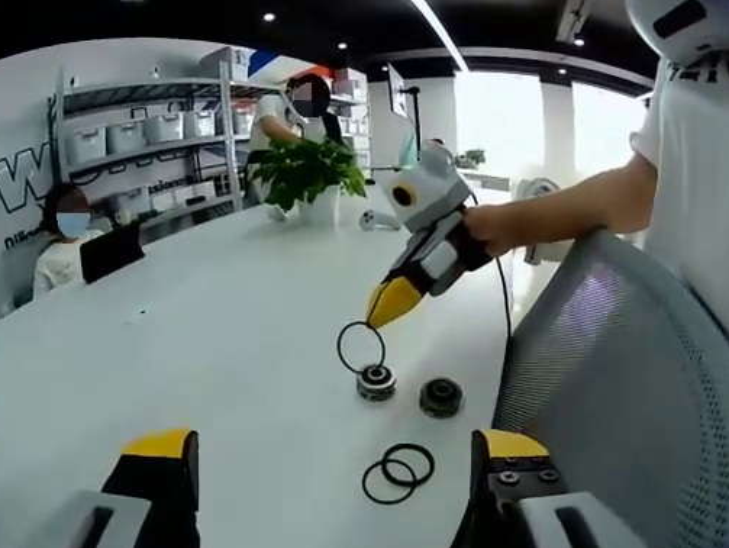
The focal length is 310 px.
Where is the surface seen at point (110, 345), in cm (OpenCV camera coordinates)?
(-42.1, 11.3, 37.1)

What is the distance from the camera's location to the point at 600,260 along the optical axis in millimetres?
266

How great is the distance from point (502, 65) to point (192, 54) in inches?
192.74

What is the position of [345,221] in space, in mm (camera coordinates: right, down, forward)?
(-63, -179, 1027)

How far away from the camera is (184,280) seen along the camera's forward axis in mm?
610

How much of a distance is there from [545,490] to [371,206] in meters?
1.230

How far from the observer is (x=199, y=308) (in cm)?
48.8

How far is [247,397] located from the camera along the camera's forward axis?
0.296 metres

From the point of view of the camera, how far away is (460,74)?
467.6 centimetres

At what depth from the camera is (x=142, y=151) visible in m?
1.640

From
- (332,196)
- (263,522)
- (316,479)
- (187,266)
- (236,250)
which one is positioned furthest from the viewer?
(332,196)

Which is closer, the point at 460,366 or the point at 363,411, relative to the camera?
the point at 363,411

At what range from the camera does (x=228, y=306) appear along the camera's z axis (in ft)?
1.618

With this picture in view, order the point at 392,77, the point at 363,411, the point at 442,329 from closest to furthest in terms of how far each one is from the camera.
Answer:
1. the point at 363,411
2. the point at 442,329
3. the point at 392,77

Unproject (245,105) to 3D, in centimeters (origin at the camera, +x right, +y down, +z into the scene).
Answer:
(-131.2, -195.5, 293.3)

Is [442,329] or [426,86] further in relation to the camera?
[426,86]

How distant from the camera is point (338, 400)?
29.6 centimetres

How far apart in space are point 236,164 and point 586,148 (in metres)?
5.590

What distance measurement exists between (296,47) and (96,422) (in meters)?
4.740

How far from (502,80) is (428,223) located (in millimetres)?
5953

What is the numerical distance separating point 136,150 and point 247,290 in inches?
77.09

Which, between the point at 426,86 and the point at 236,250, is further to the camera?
the point at 426,86

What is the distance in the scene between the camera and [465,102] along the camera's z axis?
15.838 feet
